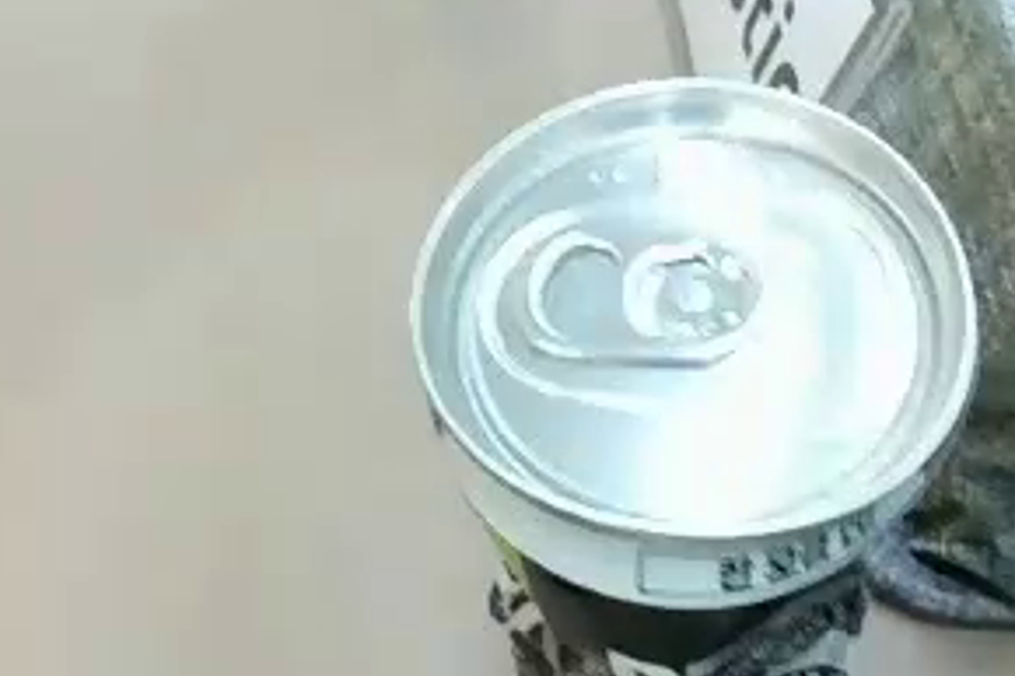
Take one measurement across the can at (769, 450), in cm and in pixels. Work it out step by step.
Real span ≈ 4.6 cm
Edges: (495, 534), (967, 390)
Span in pixels = √((967 - 495)² + (534 - 390)²) = 493 px
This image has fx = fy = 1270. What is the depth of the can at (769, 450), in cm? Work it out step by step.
Depth = focal length · real span / span in pixels = 1270 · 4.6 / 493 = 11.8 cm
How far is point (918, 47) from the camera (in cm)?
18.4
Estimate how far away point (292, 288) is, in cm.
29.2
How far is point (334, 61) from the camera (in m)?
0.33
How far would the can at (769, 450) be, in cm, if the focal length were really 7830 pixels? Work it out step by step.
Depth = focal length · real span / span in pixels = 7830 · 4.6 / 493 = 73.1 cm
